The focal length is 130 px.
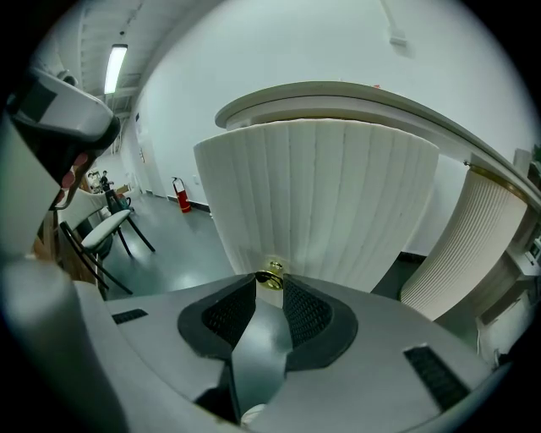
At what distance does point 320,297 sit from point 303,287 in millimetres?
16

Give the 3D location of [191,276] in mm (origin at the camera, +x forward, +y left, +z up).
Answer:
(750, 538, -424)

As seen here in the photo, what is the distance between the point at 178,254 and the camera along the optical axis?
0.91 m

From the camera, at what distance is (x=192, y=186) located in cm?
143.2

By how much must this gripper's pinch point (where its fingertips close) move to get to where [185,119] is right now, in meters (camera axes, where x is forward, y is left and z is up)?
(0.873, 0.847, 1.015)

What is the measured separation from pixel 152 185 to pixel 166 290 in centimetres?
295.0

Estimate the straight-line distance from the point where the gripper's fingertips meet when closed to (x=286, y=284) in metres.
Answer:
0.02

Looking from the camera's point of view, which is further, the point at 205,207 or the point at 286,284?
the point at 205,207

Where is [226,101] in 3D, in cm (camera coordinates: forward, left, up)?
(72.5, 31.2, 82.8)

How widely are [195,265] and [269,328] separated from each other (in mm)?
659

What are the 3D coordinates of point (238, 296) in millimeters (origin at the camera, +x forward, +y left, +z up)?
(82, 22, -59)

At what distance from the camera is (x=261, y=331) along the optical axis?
47.2 centimetres

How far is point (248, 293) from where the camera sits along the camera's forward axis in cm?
9.4

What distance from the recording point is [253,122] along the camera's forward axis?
175mm

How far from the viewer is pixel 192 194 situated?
1527 mm

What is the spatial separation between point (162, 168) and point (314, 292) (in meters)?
2.54

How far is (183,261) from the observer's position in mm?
855

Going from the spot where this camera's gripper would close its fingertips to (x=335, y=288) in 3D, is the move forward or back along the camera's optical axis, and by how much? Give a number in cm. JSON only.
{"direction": "back", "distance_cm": 3.2}

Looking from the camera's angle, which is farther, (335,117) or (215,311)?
(335,117)

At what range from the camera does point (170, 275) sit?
2.430 ft

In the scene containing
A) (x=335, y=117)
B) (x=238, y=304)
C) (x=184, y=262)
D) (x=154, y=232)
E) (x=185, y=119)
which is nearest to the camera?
(x=238, y=304)

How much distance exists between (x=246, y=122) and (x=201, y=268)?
93.8cm

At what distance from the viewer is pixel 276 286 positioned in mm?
110

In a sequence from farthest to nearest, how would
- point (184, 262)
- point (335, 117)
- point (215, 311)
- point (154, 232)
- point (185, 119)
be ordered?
point (154, 232), point (185, 119), point (184, 262), point (335, 117), point (215, 311)

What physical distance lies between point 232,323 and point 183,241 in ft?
4.20

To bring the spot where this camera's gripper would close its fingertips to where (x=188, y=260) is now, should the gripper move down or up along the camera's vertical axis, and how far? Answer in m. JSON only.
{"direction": "down", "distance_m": 0.304}
